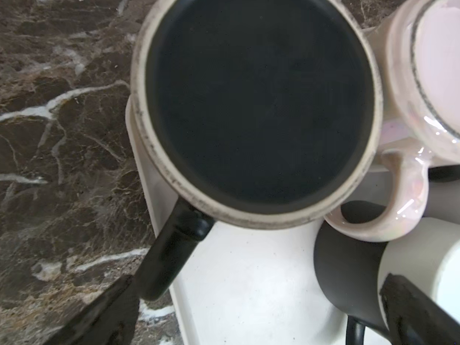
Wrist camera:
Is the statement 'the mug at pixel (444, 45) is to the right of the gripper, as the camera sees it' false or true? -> true
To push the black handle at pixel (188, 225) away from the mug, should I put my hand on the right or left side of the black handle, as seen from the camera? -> right
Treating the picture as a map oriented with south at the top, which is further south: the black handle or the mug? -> the mug
